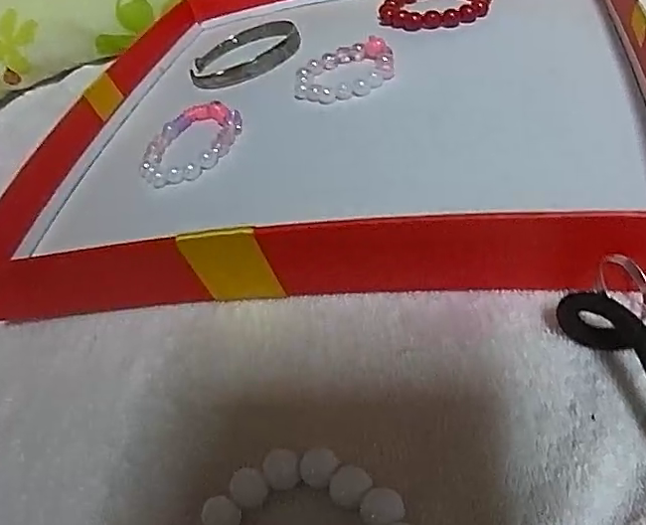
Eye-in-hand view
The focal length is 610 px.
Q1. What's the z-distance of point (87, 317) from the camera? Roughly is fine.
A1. 216 mm

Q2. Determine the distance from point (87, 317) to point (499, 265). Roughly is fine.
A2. 146 mm

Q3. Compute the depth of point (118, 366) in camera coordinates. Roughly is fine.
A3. 193 mm

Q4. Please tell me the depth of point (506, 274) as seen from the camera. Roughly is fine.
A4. 162 mm

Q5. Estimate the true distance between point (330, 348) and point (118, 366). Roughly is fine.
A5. 74 mm

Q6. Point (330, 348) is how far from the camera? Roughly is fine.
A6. 171 mm

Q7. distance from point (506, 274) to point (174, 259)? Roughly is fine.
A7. 97 mm

